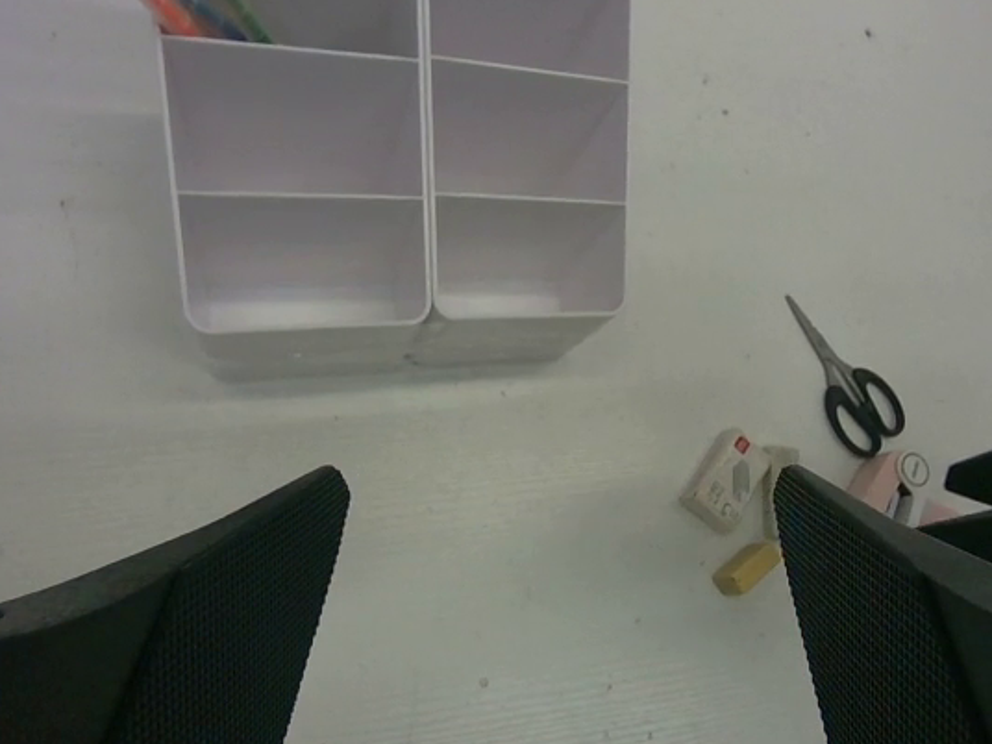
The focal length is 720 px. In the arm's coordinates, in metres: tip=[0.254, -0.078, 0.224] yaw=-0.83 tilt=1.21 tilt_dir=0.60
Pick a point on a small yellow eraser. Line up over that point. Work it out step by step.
Small yellow eraser: at (737, 578)
Where the gripper would land: (403, 587)
Error right in the picture ≈ 0.172 m
Error up in the picture ≈ 0.008 m
Picture right, in the arm's axes = (cos(yaw), sin(yaw)) = (cos(-0.83), sin(-0.83)) = (0.675, -0.738)
Picture up, in the arm's axes = (-sin(yaw), cos(yaw)) = (0.738, 0.675)
Move = error right × picture right + error up × picture up = 0.172 × (0.675, -0.738) + 0.008 × (0.738, 0.675) = (0.122, -0.122) m
Target = tip + move = (0.254, -0.078) + (0.122, -0.122) = (0.376, -0.200) m
Distance to move = √(0.122² + (-0.122)²) = 0.173 m
Lined up to begin with (within 0.02 m)? 0.173 ≥ 0.02, so no
